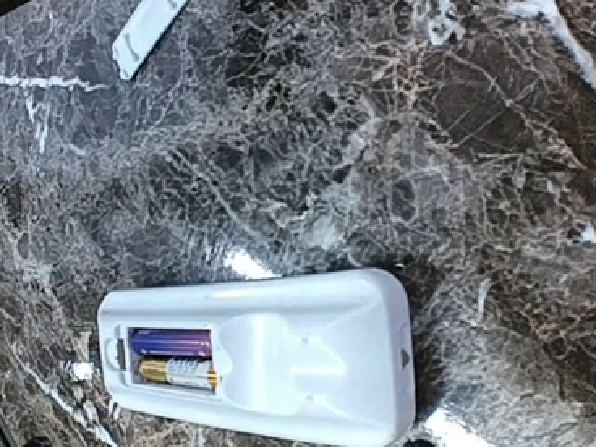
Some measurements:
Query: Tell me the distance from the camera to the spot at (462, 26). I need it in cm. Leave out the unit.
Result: 13.9
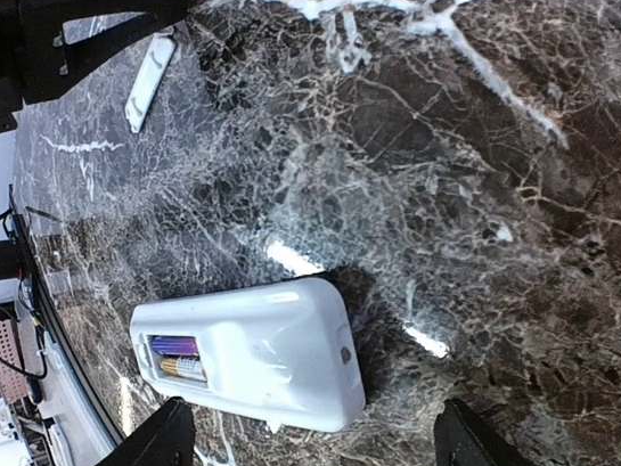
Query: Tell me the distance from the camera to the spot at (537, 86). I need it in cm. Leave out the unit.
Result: 7.7
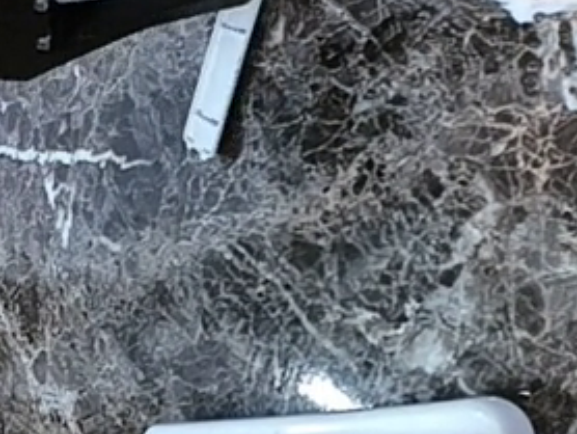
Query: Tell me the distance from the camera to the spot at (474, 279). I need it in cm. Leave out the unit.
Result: 15.5
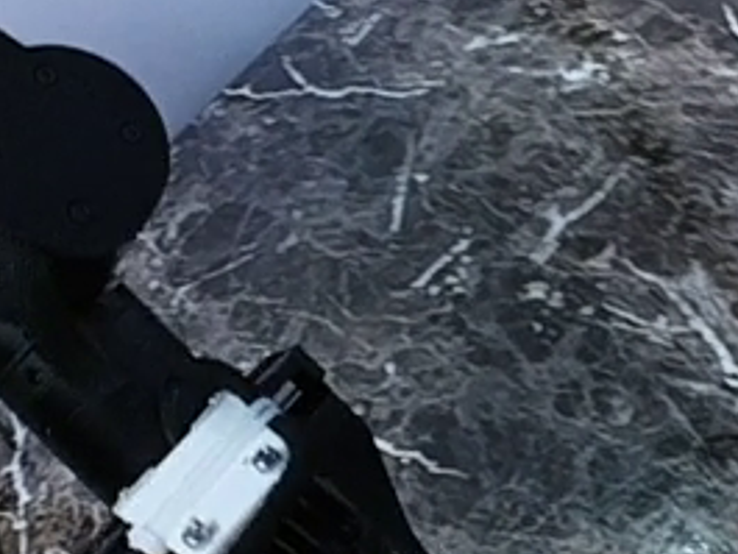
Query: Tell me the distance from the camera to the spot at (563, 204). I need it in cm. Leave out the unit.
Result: 47.6
